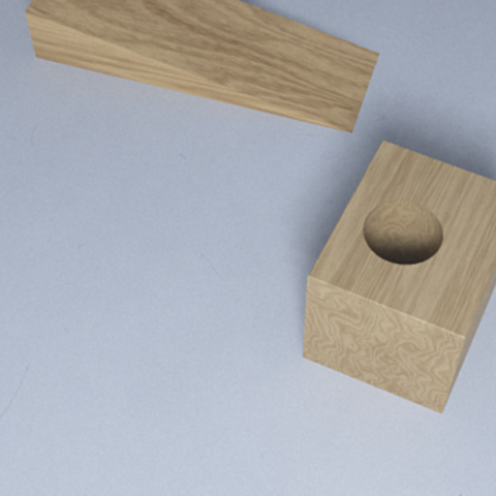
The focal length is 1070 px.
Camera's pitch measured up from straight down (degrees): 36
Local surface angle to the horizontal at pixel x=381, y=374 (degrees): 90
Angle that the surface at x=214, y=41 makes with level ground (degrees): 10
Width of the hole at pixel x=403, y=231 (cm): 4
